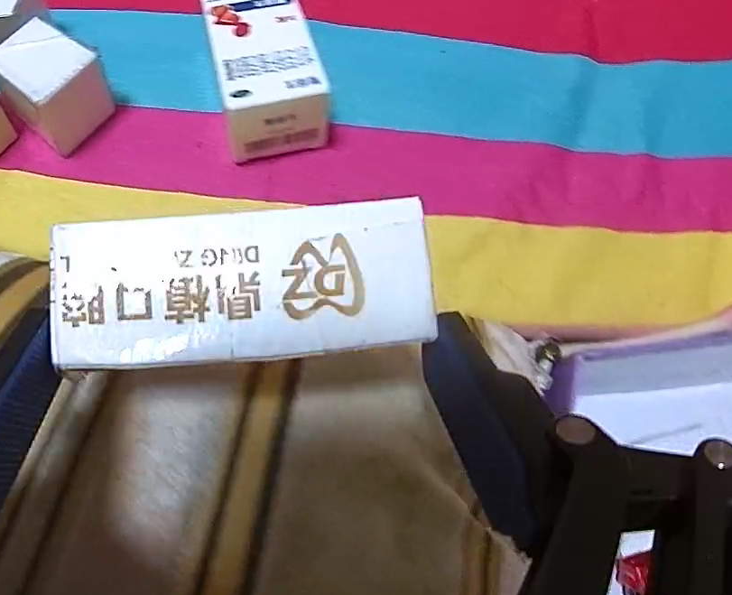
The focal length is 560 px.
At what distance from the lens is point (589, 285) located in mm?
231

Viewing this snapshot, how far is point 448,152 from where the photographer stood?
0.793 ft

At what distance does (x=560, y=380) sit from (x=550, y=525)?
0.485ft

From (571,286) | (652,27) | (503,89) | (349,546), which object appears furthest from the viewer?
(652,27)

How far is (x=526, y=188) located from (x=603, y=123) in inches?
2.61

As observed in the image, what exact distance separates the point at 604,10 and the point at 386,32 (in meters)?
0.152

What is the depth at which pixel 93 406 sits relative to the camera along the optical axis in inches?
5.04

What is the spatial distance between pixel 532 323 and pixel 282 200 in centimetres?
11.5

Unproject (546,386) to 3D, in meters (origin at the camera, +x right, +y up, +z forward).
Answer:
(0.073, -0.038, 0.214)

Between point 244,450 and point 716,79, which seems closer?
point 244,450

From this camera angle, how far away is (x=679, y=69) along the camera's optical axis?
0.272m

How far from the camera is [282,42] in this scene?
7.89 inches

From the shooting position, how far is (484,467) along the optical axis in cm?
9.2

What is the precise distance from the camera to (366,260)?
11.2 centimetres

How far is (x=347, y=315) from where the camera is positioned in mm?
110

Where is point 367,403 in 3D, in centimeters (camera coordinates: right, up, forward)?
(0.1, -2.9, 15.2)

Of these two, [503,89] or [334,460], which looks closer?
[334,460]

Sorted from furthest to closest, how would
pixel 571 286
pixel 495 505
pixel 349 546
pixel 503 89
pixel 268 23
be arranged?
1. pixel 503 89
2. pixel 571 286
3. pixel 268 23
4. pixel 349 546
5. pixel 495 505

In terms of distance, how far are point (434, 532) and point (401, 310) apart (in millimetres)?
63

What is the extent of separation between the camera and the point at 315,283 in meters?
0.109

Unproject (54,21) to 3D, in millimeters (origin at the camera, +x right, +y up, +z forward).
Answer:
(-165, 145, 236)

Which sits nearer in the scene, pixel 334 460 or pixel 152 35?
pixel 334 460

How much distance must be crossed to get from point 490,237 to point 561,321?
4.7 centimetres
